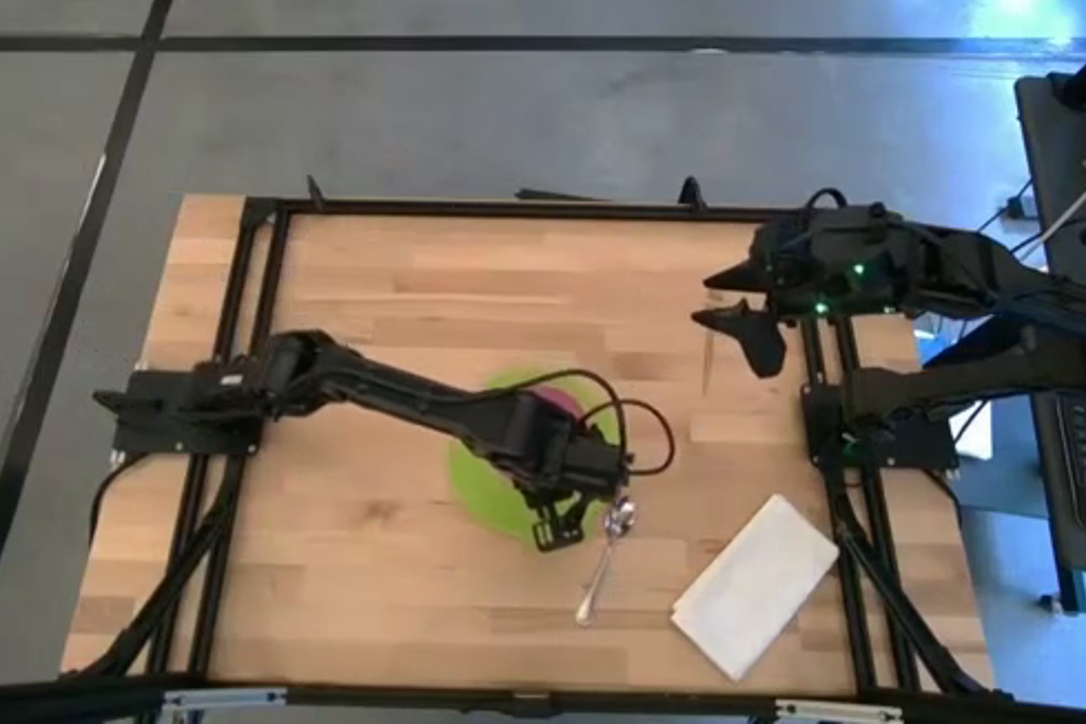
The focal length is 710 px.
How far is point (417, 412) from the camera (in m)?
0.68
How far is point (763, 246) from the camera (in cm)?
68.2
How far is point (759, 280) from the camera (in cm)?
78.3
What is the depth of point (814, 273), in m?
0.69
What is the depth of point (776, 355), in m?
0.69
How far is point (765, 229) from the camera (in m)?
0.70
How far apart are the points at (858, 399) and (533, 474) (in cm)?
48.6
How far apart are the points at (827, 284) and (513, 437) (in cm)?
33.7
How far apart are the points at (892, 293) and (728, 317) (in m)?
0.15
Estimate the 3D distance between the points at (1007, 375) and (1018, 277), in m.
0.22
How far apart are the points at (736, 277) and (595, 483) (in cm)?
28.0
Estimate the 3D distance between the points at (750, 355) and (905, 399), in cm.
32.8
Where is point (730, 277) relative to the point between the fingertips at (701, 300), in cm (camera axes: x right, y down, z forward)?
3.2, -2.5, -0.2
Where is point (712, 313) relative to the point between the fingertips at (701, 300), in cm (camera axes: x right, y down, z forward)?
0.2, 1.6, -4.0
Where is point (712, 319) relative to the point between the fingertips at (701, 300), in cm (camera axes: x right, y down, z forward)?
0.2, 2.3, -4.0
